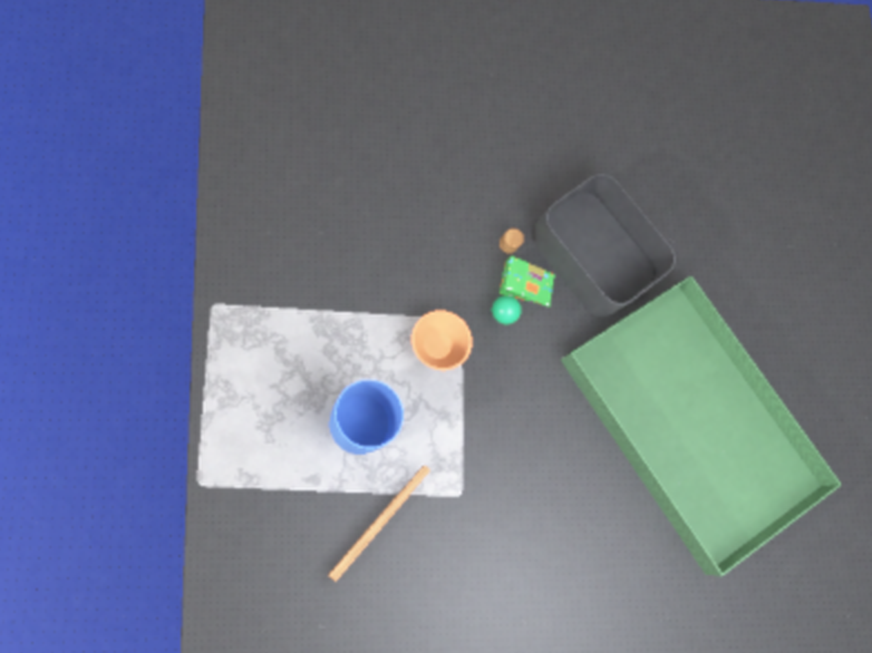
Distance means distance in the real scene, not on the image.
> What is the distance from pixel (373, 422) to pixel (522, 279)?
29.7cm.
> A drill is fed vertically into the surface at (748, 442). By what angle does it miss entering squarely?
0°.
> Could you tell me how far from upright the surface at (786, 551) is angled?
90°.
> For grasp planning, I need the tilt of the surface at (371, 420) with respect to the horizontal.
1°.
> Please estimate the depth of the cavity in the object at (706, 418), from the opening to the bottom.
4.1cm.
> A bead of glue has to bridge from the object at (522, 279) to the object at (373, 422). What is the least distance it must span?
23.7cm.
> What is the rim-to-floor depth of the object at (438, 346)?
2.7cm.
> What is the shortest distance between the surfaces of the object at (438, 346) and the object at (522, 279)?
8.0cm.
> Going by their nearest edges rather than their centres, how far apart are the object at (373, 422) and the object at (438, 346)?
7.4cm.
